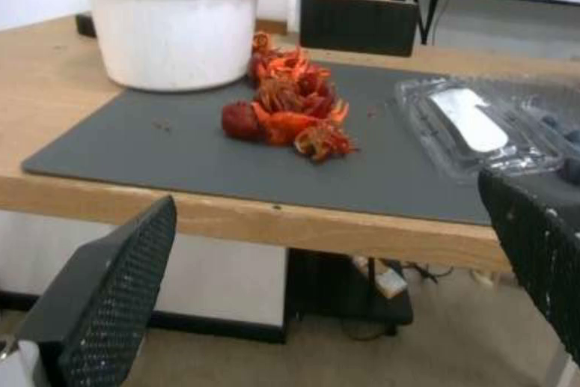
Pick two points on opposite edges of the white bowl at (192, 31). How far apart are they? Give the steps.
Real size ≈ 18.3 cm
Edge pixels: (96, 31), (253, 31)
Apparent size = 253 - 96 = 157 px
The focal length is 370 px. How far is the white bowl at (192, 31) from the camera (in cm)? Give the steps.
Distance from the camera = focal length * real size / apparent size = 370 * 18.3 / 157 = 43.1 cm
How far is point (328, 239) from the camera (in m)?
0.255
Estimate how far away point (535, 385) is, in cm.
111.4
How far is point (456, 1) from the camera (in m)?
2.634
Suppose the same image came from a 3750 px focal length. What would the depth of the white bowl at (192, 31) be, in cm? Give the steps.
Distance from the camera = focal length * real size / apparent size = 3750 * 18.3 / 157 = 437.1 cm
